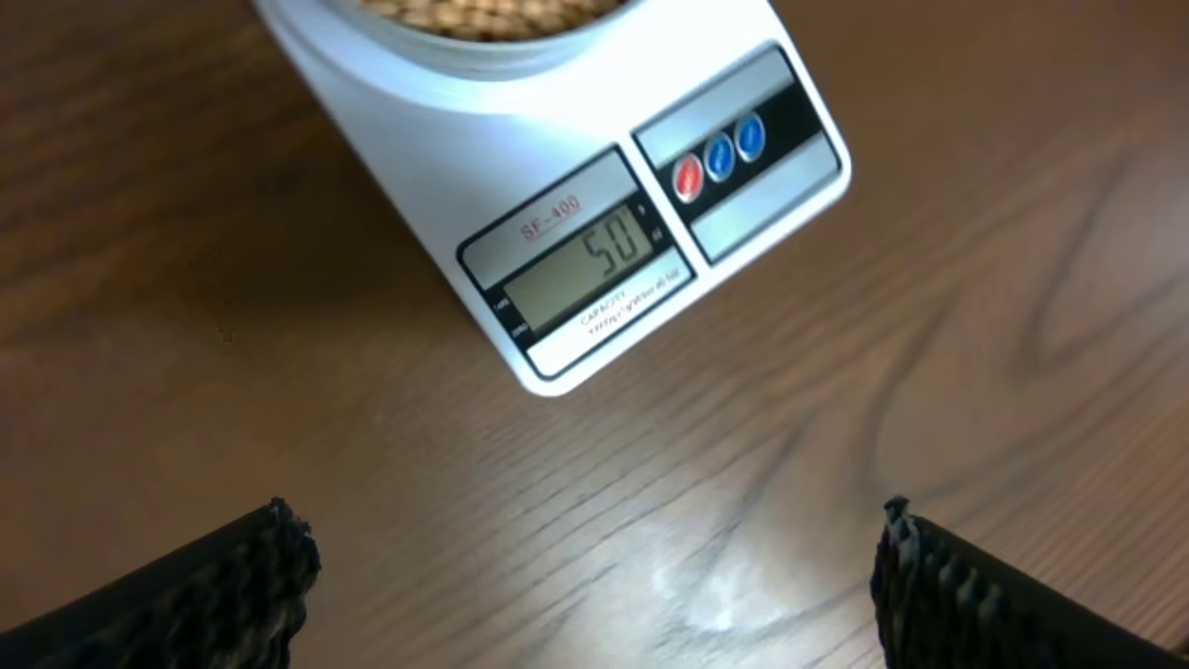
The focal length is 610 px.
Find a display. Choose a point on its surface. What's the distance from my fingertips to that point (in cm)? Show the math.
Where the fingertips would meet: at (594, 549), depth ≈ 9.5 cm
Display: at (608, 248), depth ≈ 21.0 cm
Ahead = object depth - fingertip depth = 21.0 - 9.5 = 11.5 cm
Right of the fingertips ≈ 0.4 cm
Down from the fingertips ≈ -6.4 cm
Distance = √(ahead² + right² + down²) = √(11.5² + 0.4² + (-6.4)²) = 13.2 cm
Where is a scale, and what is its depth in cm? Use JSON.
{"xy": [597, 179], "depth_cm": 20.7}
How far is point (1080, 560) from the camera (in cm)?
26.4
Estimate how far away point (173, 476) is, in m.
0.20
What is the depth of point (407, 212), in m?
0.19
